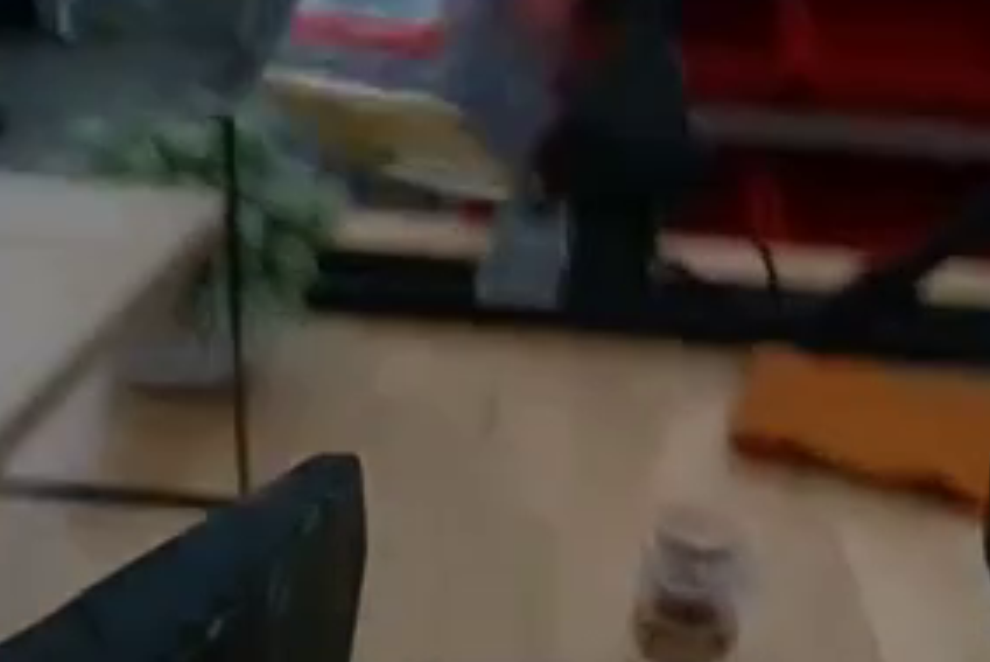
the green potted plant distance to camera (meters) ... 0.566
